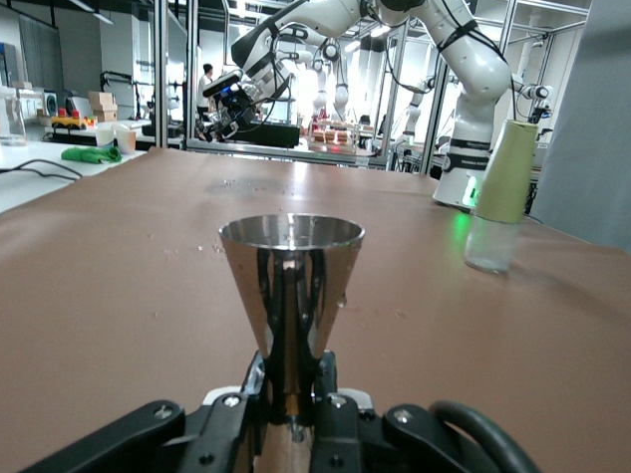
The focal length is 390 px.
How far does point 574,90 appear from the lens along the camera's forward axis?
171.3cm

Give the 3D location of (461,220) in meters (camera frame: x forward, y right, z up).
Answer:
(0.957, 0.362, 0.040)

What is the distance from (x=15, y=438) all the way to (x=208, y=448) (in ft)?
0.728

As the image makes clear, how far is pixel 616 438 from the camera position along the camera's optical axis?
0.953 feet

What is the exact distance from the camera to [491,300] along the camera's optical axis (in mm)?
514

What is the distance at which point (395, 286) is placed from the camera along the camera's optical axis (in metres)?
0.524

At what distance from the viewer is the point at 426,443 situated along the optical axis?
3.88 inches

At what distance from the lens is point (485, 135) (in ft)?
3.426

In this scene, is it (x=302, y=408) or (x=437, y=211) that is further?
(x=437, y=211)

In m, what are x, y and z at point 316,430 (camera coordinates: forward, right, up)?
(0.109, 0.000, -0.055)

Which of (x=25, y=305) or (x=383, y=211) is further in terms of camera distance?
(x=383, y=211)

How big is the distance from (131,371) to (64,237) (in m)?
0.354

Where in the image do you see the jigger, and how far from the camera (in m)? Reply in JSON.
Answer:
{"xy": [290, 281], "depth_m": 0.109}

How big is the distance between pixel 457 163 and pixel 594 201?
2.967ft

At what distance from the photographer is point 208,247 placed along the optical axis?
23.04 inches

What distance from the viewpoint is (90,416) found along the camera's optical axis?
0.844ft

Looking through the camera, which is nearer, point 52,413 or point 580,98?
point 52,413

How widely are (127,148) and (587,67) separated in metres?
1.937
